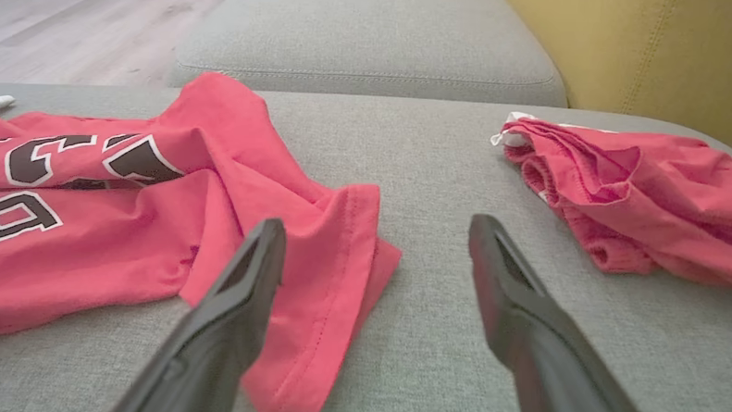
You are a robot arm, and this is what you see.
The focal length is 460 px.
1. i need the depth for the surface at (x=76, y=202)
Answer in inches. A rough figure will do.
9 inches or so.
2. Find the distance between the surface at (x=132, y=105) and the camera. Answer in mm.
Close to 386 millimeters.
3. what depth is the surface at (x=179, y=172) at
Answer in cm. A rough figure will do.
The camera is 23 centimeters from the surface at (x=179, y=172).
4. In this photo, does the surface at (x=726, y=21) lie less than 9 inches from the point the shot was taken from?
no
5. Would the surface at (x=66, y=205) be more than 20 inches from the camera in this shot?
no
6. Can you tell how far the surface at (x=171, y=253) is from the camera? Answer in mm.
That's 229 millimeters.
